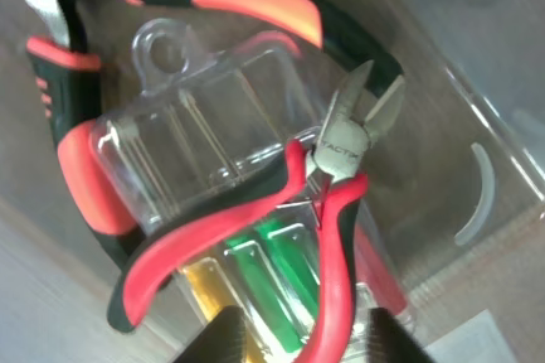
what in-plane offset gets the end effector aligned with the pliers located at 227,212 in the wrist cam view left: 0.021 m, up: 0.017 m
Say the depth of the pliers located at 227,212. roughly 0.110 m
